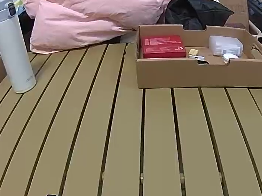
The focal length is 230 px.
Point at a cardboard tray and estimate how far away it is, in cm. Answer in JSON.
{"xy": [205, 74], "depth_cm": 44.2}
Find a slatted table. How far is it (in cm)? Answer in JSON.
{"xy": [162, 135], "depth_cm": 36.9}
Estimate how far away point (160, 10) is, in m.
0.62
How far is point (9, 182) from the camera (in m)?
0.29
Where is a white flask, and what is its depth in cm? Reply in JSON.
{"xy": [12, 50], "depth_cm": 38.2}
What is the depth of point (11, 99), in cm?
44.1
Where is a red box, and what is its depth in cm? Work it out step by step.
Pixel: (162, 46)
Endpoints: (141, 47), (183, 46)
Apparent size = sqrt((183 - 141)^2 + (47 - 46)^2) = 42 px
Real size ≈ 10.0 cm
Depth = focal length * real size / apparent size = 230 * 10.0 / 42 = 54.8 cm
